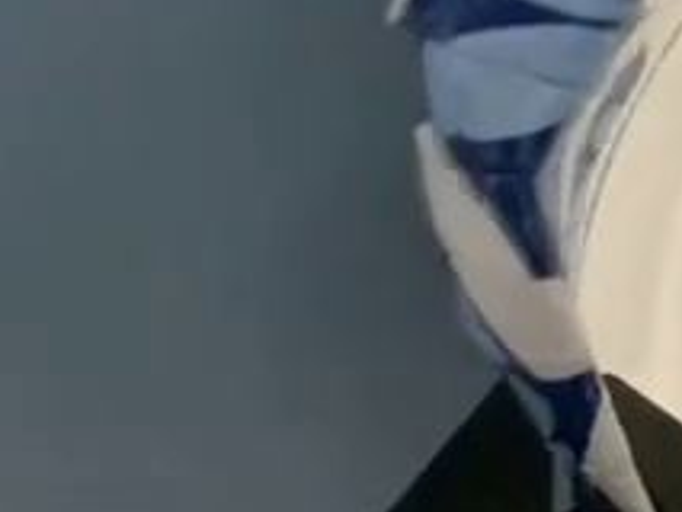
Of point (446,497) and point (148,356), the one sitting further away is point (148,356).
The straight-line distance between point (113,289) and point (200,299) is 10 mm.
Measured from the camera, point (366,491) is 136 mm away.
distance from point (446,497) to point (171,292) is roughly 58 mm
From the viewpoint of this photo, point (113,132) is 119 mm away.
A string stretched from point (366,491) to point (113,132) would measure 55 mm.
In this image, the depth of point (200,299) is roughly 126 mm.
